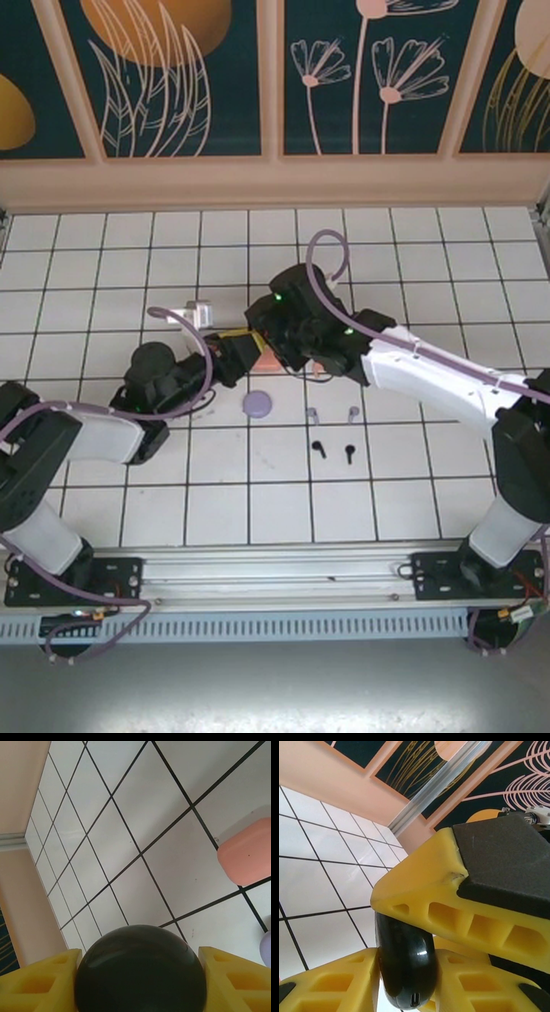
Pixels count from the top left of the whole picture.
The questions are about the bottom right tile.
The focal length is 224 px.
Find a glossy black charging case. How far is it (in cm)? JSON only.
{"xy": [405, 964], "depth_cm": 7.2}
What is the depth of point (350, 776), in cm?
56.3
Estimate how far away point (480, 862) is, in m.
0.065
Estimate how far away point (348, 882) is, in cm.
39.5
